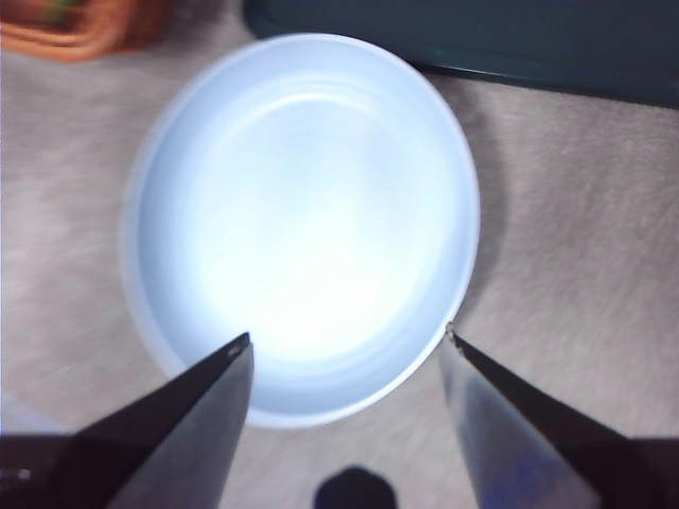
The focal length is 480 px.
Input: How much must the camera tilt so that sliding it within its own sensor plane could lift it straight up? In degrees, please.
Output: 69 degrees
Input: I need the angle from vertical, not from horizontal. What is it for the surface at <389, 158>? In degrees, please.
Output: 89 degrees
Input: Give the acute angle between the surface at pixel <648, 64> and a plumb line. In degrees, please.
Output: 87 degrees
